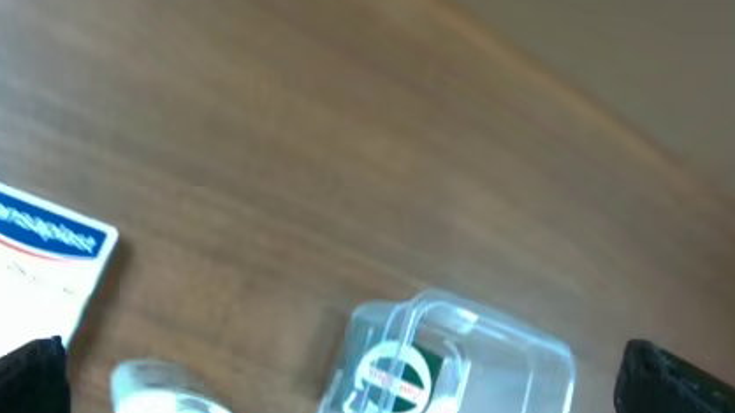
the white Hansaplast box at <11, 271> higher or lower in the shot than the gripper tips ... Higher.
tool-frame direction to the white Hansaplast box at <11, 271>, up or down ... Down.
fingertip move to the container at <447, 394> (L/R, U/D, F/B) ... Right by 3.0 inches, down by 10.6 inches, forward by 9.3 inches.
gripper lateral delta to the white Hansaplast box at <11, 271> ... Left by 7.1 inches.
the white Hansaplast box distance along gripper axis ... 7.0 inches.
